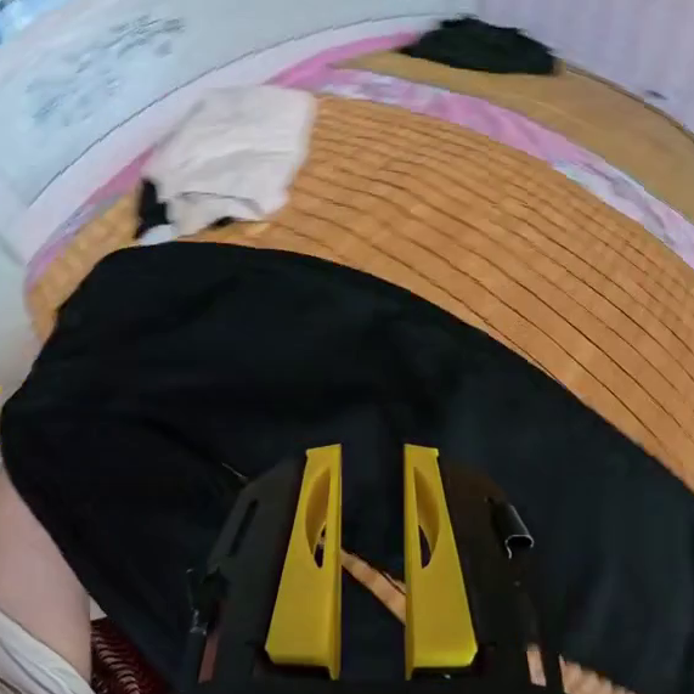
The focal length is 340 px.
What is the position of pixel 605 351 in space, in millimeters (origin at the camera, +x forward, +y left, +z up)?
(366, -327, 15)

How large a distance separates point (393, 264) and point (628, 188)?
0.572m

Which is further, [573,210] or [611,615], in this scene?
[573,210]

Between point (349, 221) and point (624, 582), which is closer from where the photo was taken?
point (624, 582)

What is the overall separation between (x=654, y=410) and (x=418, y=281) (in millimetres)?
347

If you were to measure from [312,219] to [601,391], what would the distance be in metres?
0.467

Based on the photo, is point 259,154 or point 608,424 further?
point 259,154

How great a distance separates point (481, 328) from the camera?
400 millimetres

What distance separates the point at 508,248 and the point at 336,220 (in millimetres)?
255

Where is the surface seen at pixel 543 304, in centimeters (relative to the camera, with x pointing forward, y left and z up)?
(41.0, -25.3, 6.9)

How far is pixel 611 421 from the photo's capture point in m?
0.319

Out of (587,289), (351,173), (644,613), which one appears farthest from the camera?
(351,173)

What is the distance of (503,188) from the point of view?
53.5 centimetres

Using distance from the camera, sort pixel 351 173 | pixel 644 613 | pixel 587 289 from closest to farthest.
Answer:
1. pixel 644 613
2. pixel 587 289
3. pixel 351 173

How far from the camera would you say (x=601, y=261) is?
0.443 m

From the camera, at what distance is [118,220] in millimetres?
658

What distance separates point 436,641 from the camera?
46 mm

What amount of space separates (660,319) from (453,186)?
0.382 m

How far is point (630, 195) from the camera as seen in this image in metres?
0.537

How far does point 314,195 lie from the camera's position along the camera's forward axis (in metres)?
0.565

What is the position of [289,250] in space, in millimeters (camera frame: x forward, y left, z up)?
(490, 81, 138)

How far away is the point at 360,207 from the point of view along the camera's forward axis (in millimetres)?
534

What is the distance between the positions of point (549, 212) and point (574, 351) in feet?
0.898
